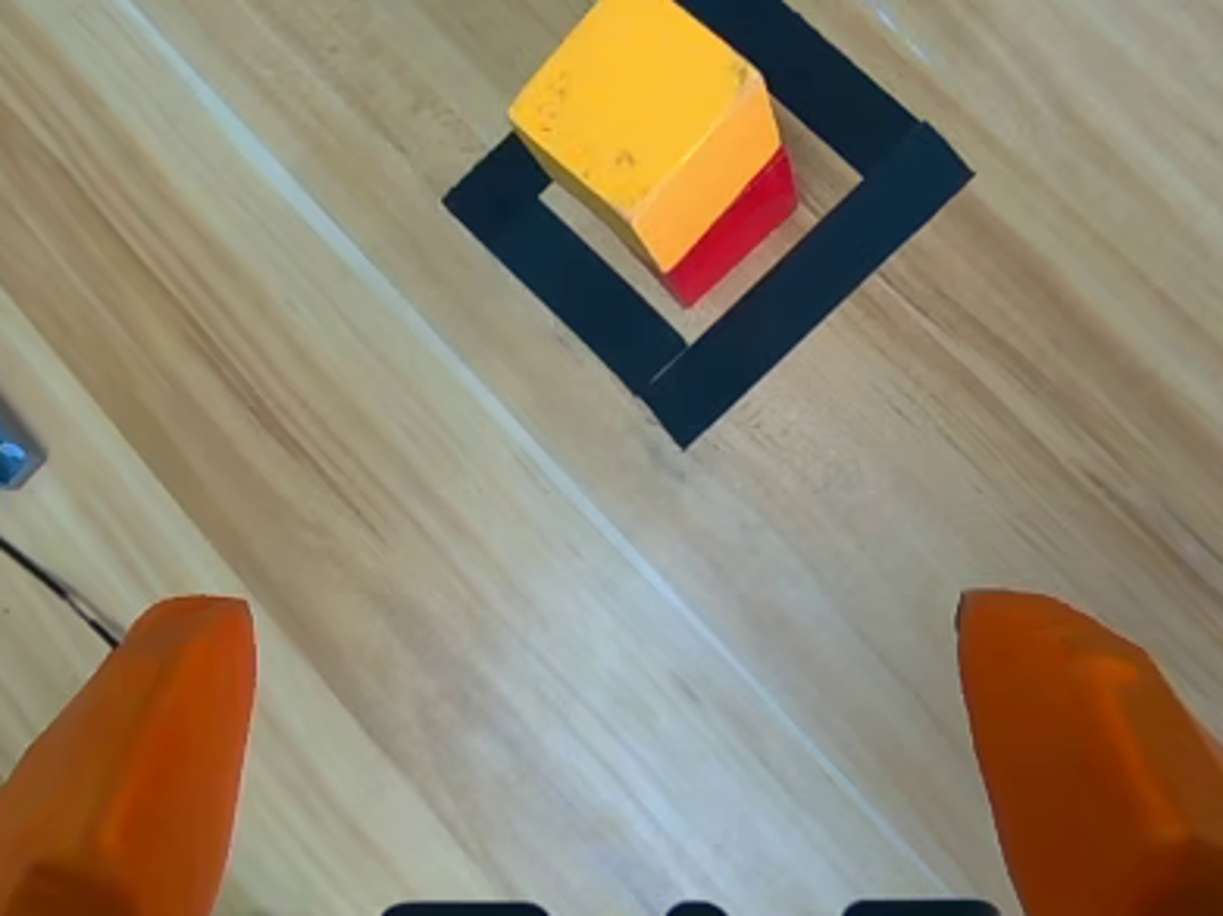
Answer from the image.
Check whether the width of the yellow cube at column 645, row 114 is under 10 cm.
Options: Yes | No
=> Yes
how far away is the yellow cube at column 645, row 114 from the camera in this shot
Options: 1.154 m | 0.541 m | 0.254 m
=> 0.254 m
